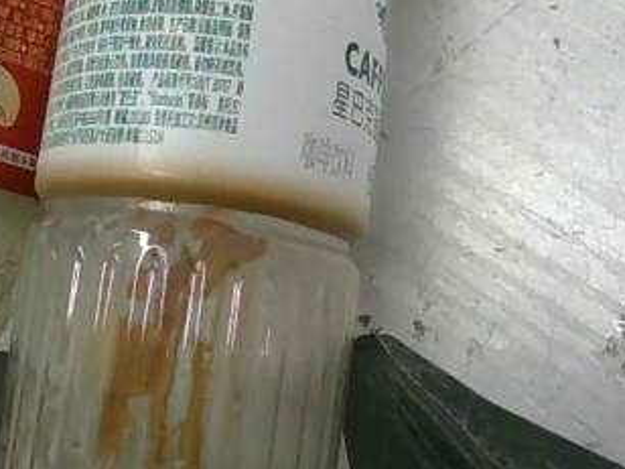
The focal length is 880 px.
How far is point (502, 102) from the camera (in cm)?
14.9
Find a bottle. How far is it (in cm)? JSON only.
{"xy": [187, 293], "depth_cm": 11.5}
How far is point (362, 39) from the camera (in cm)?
12.3
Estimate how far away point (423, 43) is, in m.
0.157
